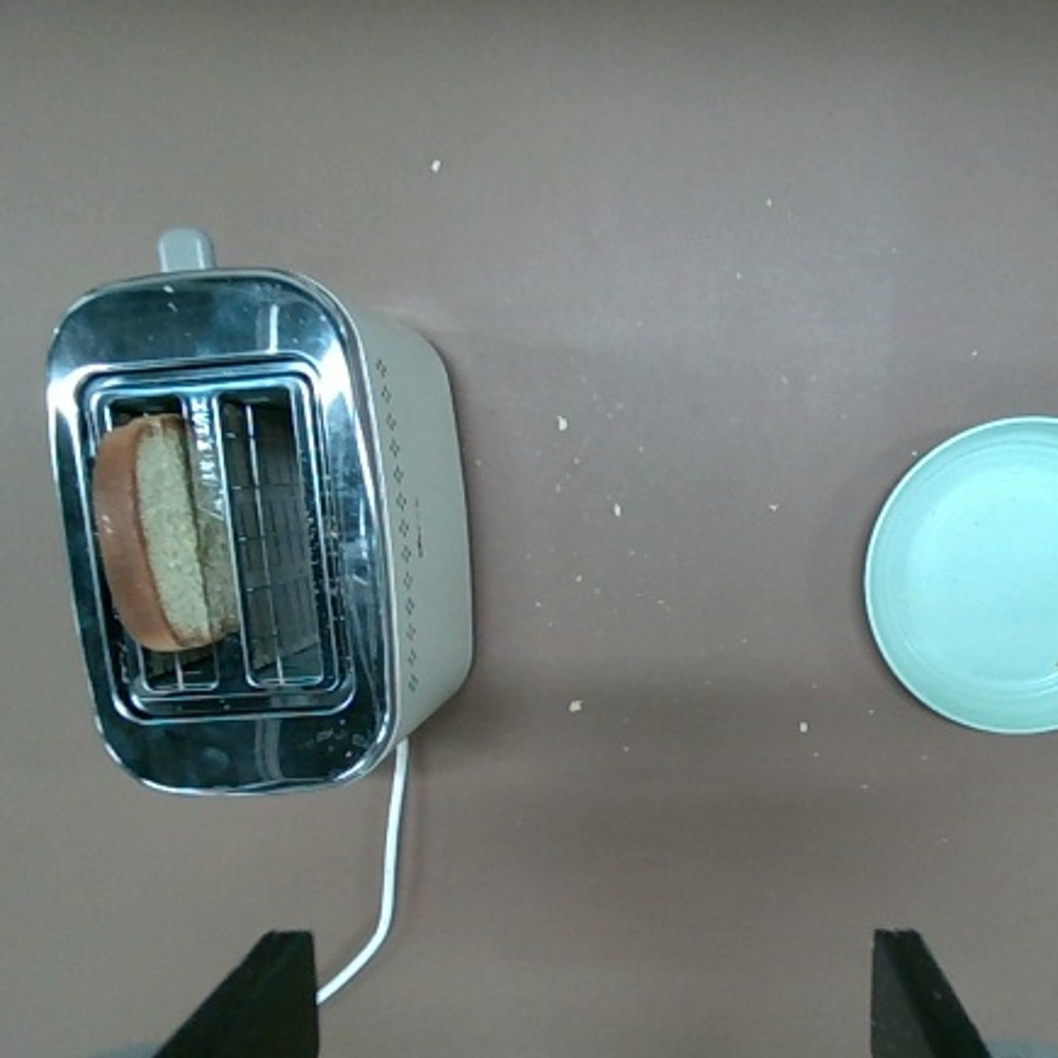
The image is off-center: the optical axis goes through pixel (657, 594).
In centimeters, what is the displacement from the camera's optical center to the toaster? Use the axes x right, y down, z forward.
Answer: [-19.7, -3.6, 47.0]
